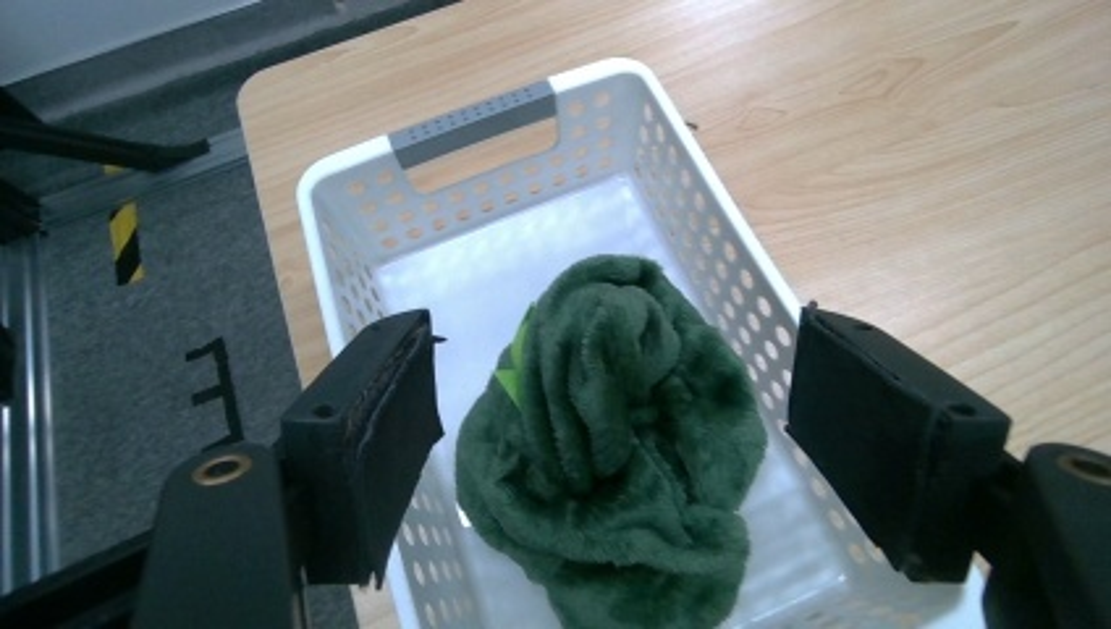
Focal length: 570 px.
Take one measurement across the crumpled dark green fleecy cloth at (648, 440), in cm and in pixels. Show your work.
Actual size ≈ 11.8 cm
Edges: (517, 561), (737, 359)
Size in the image = √((737 − 517)² + (561 − 359)²) = 299 px
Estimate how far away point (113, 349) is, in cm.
98.6
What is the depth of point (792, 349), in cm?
22.2
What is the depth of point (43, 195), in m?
1.117
